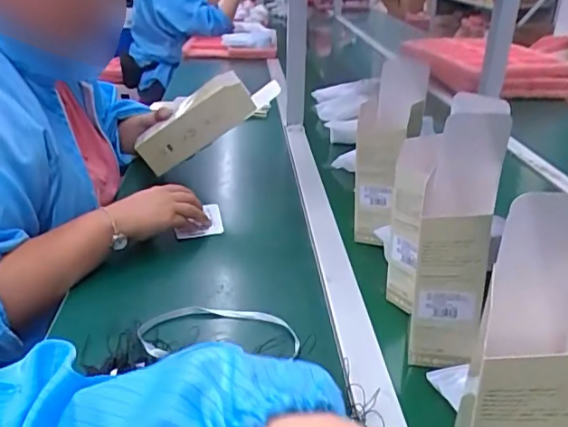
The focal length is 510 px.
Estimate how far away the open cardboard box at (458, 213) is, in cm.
48.9
